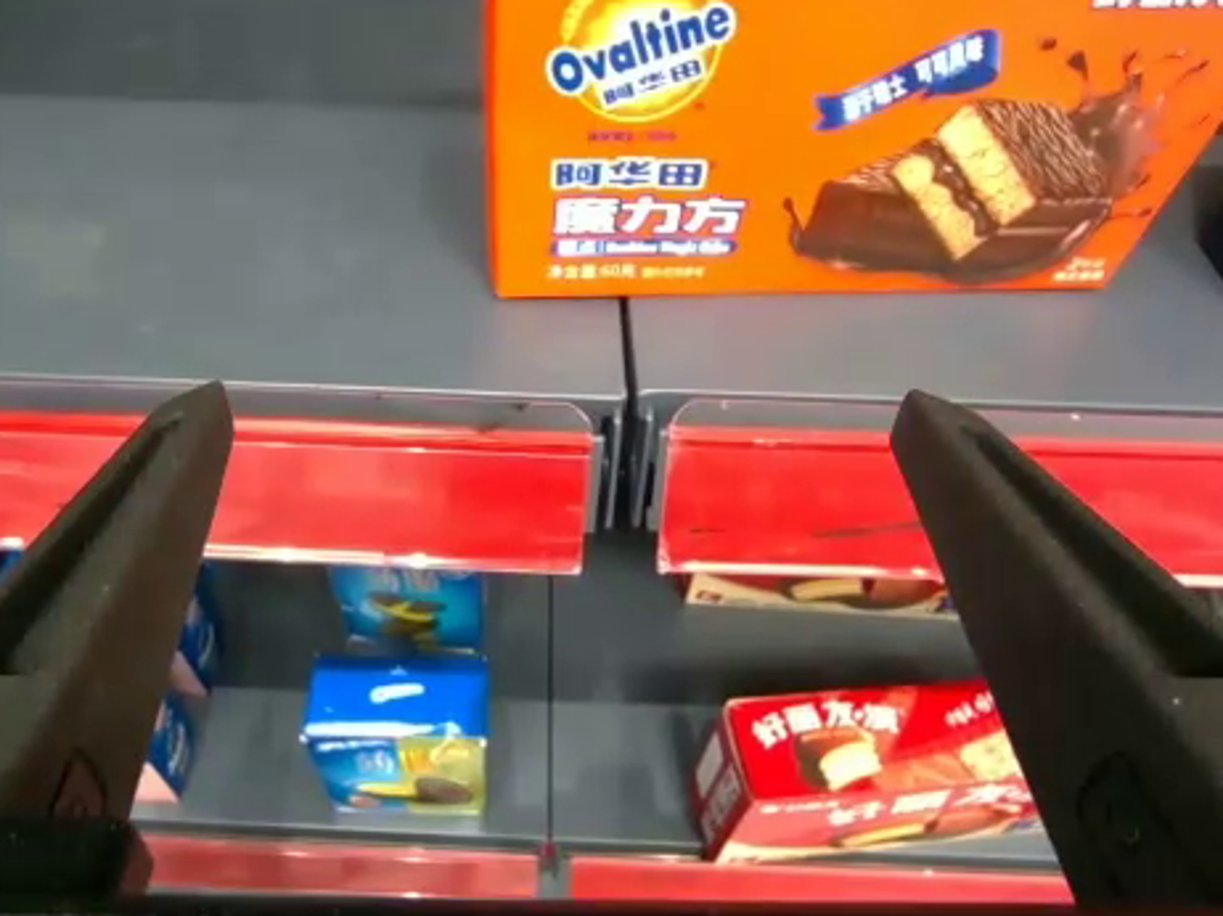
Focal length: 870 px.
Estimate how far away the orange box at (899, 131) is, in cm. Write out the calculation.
True size: about 18.9 cm
Edges: (491, 131), (1213, 131)
Size in pixels = 1213 - 491 = 722 px
Depth = focal length * true size / size in pixels = 870 * 18.9 / 722 = 22.8 cm
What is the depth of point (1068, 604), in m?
0.085
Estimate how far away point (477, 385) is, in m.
0.242
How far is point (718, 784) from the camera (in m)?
0.518
